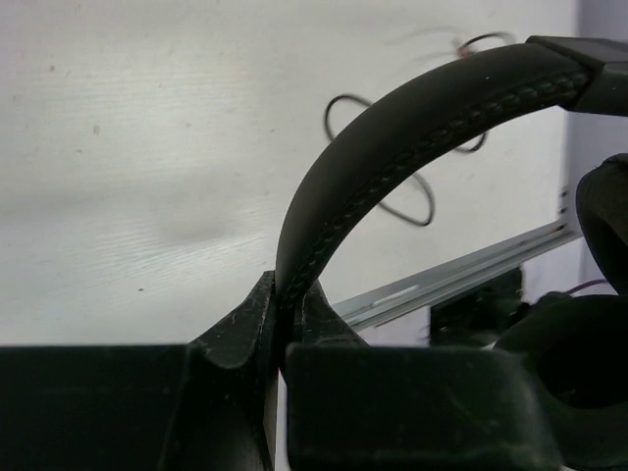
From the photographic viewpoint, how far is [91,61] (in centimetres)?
26.7

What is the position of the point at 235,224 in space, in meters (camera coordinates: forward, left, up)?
(0.346, 0.064, 0.013)

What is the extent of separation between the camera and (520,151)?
546 millimetres

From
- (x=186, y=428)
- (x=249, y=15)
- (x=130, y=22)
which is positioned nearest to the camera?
(x=186, y=428)

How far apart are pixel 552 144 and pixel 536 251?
0.17 metres

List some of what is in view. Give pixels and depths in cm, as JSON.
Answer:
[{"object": "arched headband", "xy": [411, 137], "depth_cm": 8.3}]

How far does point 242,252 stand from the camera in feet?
1.17

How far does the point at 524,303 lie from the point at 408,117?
0.51 metres

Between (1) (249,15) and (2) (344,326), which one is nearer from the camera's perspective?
(2) (344,326)

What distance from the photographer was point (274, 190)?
35.9 centimetres

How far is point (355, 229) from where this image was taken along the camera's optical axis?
41.8cm

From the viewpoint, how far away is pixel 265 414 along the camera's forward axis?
3.41 inches

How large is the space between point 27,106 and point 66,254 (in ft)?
0.34

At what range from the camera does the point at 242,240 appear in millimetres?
353

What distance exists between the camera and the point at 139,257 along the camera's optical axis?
0.31 metres

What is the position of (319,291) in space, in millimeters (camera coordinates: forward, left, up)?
(121, -4, -16)

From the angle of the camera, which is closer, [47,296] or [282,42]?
[47,296]

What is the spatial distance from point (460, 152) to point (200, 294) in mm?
356
